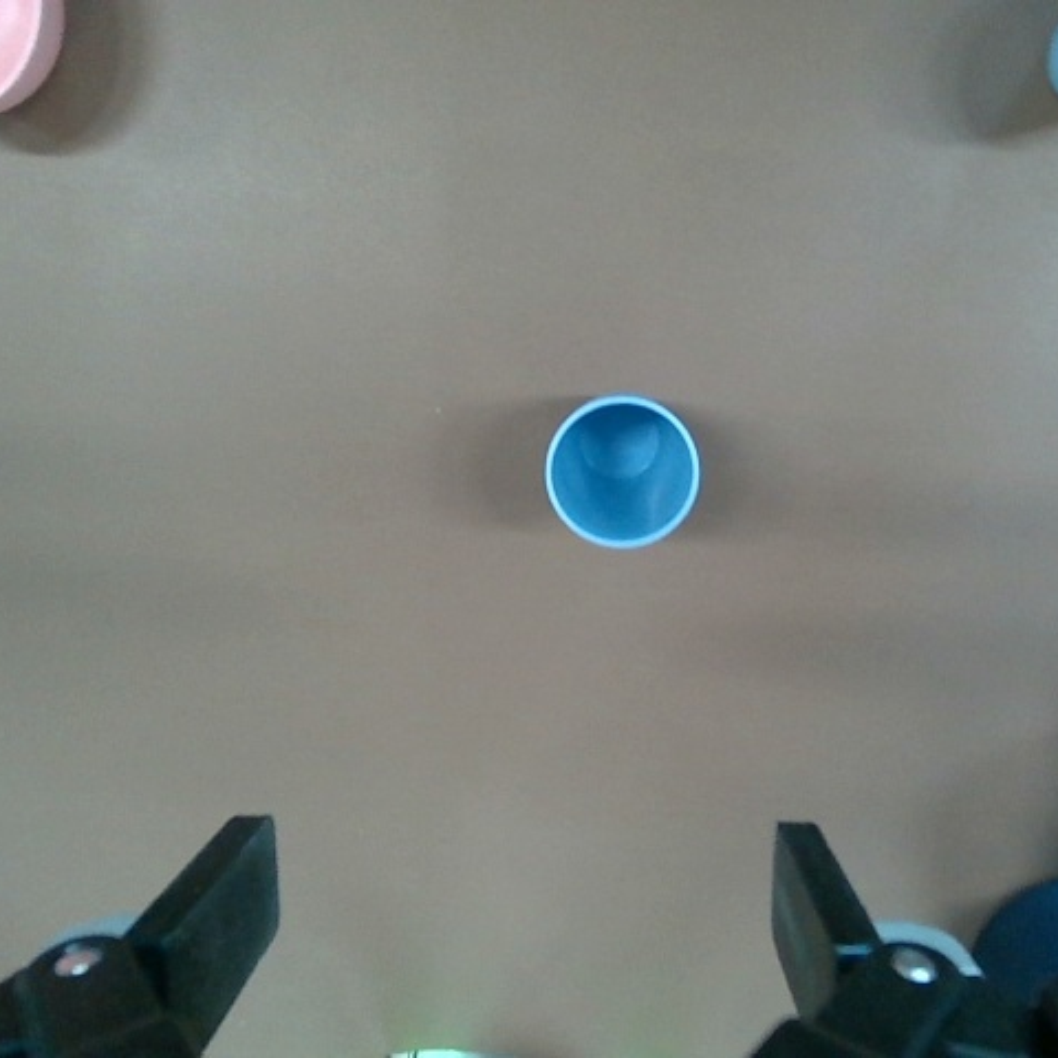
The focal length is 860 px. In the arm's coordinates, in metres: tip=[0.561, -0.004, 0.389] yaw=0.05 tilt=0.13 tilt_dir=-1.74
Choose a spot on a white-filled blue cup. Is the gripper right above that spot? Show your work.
White-filled blue cup: at (620, 461)
Where the gripper would land: (579, 504)
Error right in the picture ≈ 0.024 m
Error up in the picture ≈ 0.012 m
Picture right, in the arm's axes = (cos(yaw), sin(yaw)) = (cos(0.05), sin(0.05)) = (0.999, 0.050)
Picture up, in the arm's axes = (-sin(yaw), cos(yaw)) = (-0.050, 0.999)
Move = error right · picture right + error up · picture up = 0.024 · (0.999, 0.050) + 0.012 · (-0.050, 0.999) = (0.023, 0.013) m
Goal = tip + move = (0.561, -0.004) + (0.023, 0.013) = (0.584, 0.009) m
Length of the move = √(0.023² + 0.013²) = 0.026 m
Lined up (within 0.02 m)? 0.026 ≥ 0.02, so no
